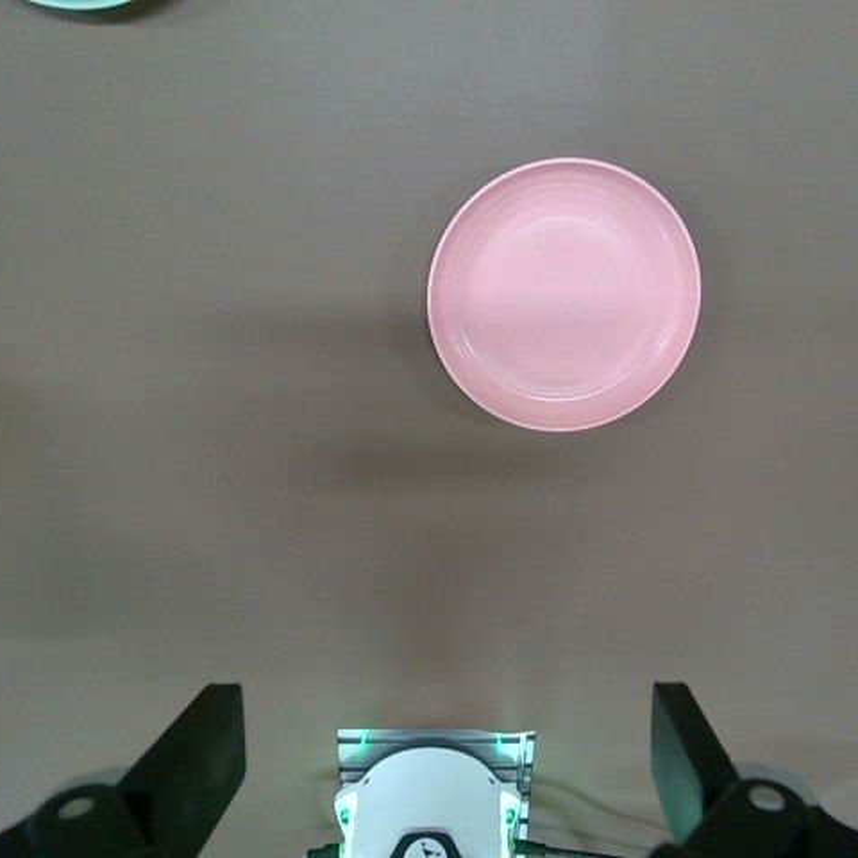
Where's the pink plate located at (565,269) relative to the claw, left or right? right
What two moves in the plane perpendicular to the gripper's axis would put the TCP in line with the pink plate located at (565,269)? 2.5 inches to the right and 6.1 inches up
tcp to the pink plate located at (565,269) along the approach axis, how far 14.3 inches
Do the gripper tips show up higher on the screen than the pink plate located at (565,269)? no
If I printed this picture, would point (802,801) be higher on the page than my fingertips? no
